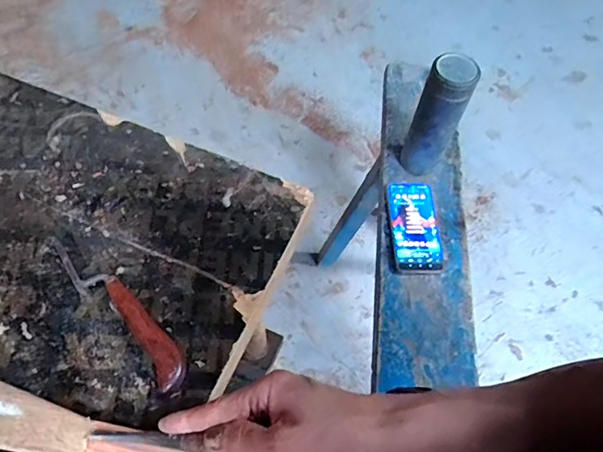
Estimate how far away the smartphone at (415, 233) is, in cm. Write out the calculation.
Edges: (408, 182), (420, 272)
True span across the view ≈ 15.3 cm
Span in the image = √((420 − 408)² + (272 − 182)²) = 91 px
Focal length ≈ 470 px
Depth = focal length × true span ÷ span in the image = 470 × 15.3 ÷ 91 = 79.0 cm
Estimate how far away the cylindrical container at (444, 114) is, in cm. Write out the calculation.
Edges: (462, 54), (408, 172)
True span across the view ≈ 21.7 cm
Span in the image = √((462 − 408)² + (172 − 54)²) = 130 px
Depth = focal length × true span ÷ span in the image = 470 × 21.7 ÷ 130 = 78.5 cm
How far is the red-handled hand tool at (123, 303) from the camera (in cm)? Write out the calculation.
Edges: (53, 239), (177, 389)
True span across the view ≈ 18.4 cm
Span in the image = √((177 − 53)² + (389 − 239)²) = 195 px
Depth = focal length × true span ÷ span in the image = 470 × 18.4 ÷ 195 = 44.3 cm
